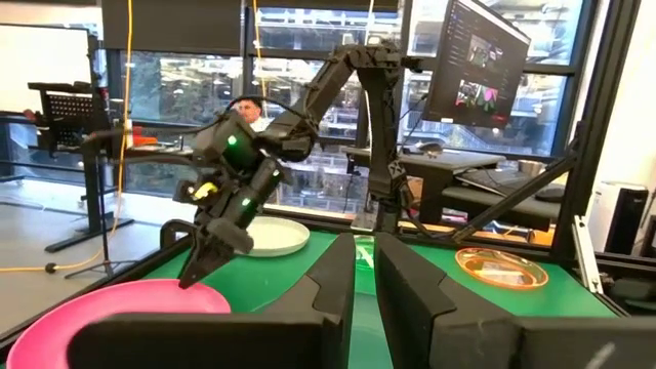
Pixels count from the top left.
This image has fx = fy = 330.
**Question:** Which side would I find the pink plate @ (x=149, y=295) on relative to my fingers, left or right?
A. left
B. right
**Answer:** A

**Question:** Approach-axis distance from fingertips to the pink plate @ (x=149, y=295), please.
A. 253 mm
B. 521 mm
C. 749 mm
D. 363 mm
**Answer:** A

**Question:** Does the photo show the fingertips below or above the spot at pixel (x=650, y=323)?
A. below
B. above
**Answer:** B

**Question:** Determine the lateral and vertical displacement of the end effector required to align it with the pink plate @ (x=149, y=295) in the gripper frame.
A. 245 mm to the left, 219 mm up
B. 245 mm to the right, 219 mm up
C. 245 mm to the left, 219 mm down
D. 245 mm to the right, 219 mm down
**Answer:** C

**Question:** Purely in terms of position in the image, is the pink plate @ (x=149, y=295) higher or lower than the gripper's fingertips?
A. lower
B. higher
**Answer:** A

